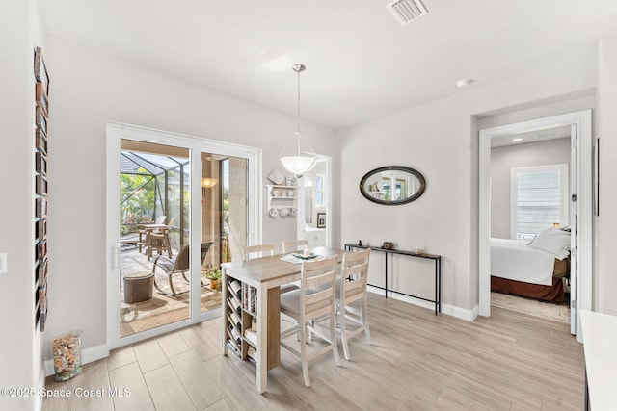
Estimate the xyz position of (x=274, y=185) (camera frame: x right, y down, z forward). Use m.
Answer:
(-0.49, -0.29, 3.88)

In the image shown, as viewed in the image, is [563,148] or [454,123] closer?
[454,123]

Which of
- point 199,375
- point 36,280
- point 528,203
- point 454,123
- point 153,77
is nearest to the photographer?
point 36,280

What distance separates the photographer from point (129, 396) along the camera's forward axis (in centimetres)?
197

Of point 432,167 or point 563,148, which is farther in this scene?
point 563,148

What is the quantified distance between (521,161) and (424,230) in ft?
12.8

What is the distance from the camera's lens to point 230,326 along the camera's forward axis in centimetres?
254

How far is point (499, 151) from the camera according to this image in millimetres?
6129

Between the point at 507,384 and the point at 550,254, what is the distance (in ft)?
8.37

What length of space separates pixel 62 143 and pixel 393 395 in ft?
10.9

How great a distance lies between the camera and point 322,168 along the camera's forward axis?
6.31 m

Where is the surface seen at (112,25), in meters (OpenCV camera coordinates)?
(-1.53, -1.41, 2.10)

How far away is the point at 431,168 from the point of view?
3.67 m

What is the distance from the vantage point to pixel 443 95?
3.43 m

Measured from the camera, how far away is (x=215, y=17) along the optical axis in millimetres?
2012

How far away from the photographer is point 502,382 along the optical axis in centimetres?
213

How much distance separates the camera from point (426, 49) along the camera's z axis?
94.8 inches

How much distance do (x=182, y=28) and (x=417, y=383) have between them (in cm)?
337

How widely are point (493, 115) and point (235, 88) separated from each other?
3.16 meters

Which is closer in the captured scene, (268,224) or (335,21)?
(335,21)

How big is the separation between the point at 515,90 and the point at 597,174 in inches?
47.6

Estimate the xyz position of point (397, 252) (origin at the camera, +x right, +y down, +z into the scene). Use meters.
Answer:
(1.26, 0.67, 3.80)

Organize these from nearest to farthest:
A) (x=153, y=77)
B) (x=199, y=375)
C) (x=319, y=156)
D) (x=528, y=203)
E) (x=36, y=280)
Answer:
(x=36, y=280)
(x=199, y=375)
(x=153, y=77)
(x=319, y=156)
(x=528, y=203)
